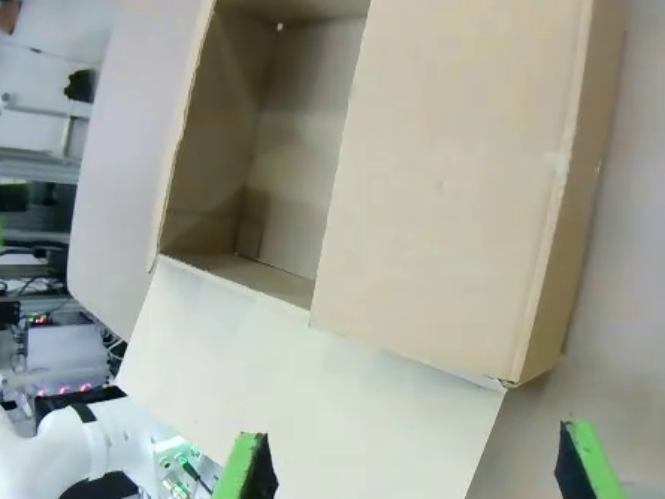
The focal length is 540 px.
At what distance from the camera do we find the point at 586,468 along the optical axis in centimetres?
10.9

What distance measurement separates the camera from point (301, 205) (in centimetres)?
48.1

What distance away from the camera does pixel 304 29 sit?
1.598 ft

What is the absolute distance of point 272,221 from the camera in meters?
0.50

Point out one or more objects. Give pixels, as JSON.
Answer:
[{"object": "box", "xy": [362, 141]}]

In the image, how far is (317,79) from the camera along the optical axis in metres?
0.47

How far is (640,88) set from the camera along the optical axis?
0.32 meters

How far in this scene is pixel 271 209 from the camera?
502 mm

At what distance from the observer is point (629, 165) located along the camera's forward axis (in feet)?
1.07
